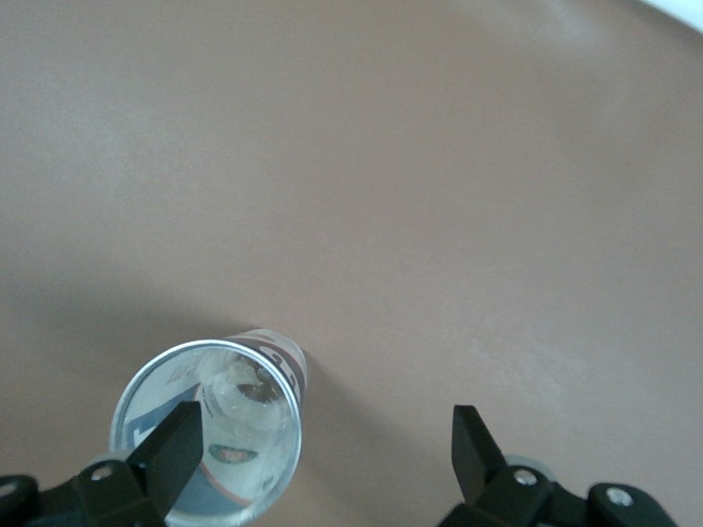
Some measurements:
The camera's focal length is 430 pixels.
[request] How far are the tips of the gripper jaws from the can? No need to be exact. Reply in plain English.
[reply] About 0.08 m.
